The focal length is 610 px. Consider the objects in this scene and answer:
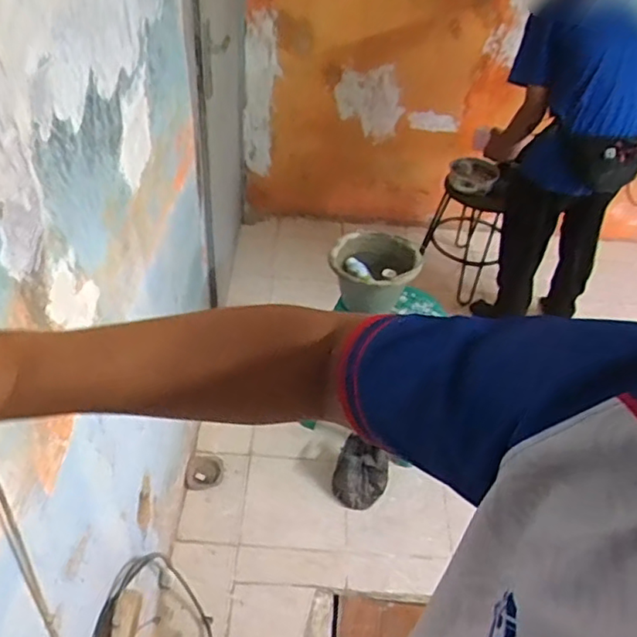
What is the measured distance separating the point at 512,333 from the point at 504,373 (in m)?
0.024

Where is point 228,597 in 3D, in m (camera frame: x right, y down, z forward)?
(-0.238, 0.737, 1.602)

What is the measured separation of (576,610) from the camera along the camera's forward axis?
0.242 metres

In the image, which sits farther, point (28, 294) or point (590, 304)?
point (590, 304)

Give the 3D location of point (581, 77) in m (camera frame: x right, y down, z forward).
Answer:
(0.730, -0.668, 1.684)

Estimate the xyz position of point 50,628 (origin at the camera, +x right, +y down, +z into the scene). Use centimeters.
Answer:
(-38.7, 44.8, 87.8)

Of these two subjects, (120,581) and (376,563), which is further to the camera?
(376,563)

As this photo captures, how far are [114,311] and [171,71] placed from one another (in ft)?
1.994

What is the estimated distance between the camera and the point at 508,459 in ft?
0.971

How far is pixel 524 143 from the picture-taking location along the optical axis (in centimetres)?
188.3

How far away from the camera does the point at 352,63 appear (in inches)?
95.44

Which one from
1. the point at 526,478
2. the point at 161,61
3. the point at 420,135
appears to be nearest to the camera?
the point at 526,478

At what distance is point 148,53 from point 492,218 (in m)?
1.776

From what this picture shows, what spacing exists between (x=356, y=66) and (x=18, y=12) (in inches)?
78.86

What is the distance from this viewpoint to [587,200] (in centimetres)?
206.6

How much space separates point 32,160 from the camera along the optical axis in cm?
72.1

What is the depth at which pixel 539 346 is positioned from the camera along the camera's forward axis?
0.337 meters

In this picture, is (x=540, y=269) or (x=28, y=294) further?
(x=540, y=269)

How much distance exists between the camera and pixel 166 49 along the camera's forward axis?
4.290 feet

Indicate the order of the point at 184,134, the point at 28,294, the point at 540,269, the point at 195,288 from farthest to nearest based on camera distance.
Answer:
the point at 540,269 > the point at 195,288 > the point at 184,134 > the point at 28,294

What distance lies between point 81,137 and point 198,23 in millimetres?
965

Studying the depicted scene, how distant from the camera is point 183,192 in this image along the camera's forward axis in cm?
161.6
